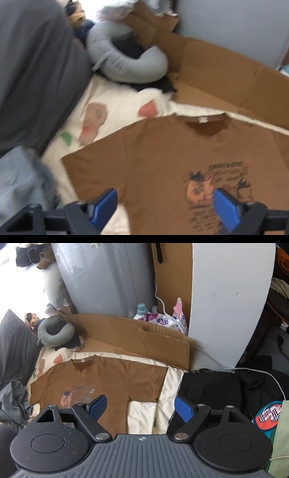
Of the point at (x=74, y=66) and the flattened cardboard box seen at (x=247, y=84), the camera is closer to the point at (x=74, y=66).
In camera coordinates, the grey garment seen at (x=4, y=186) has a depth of 32 cm.
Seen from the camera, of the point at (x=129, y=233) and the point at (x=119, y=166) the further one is the point at (x=119, y=166).
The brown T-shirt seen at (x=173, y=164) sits 55 cm from the camera.
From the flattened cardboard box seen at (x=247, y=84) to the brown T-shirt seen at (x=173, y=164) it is 42 cm.
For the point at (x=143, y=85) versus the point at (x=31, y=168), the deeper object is the point at (x=143, y=85).
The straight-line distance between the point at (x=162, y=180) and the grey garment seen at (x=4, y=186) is 37 cm.
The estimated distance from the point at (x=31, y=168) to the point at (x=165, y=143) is 36 cm.
